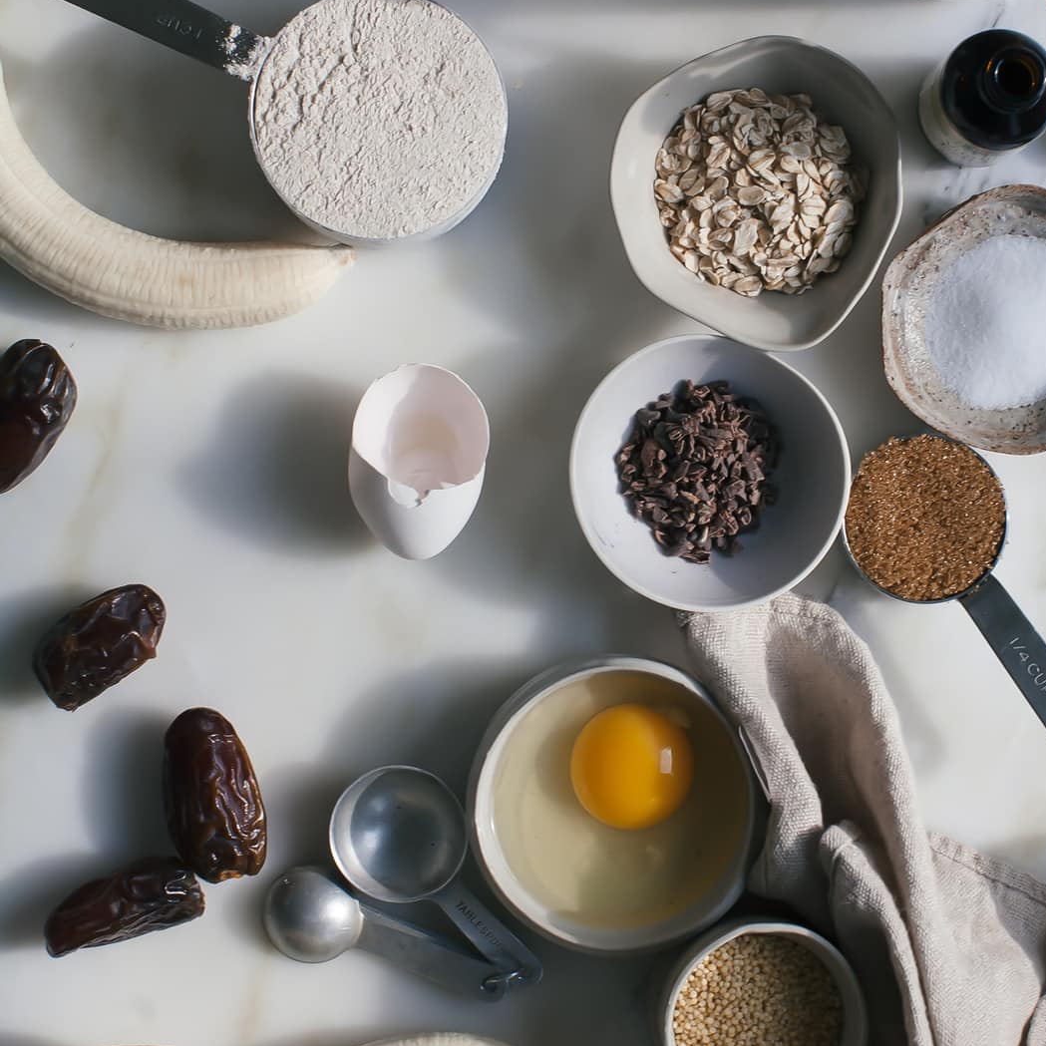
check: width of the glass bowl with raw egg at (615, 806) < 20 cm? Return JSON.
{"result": true}

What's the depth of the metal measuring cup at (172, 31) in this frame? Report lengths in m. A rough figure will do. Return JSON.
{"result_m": 0.59}

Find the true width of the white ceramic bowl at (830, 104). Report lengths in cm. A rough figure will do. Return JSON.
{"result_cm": 10}

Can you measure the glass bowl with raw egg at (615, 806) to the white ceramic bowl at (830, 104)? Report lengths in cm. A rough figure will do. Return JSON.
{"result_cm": 24}

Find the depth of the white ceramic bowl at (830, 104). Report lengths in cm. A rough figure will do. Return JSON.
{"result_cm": 62}

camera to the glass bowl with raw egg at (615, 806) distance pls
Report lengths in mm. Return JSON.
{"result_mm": 609}

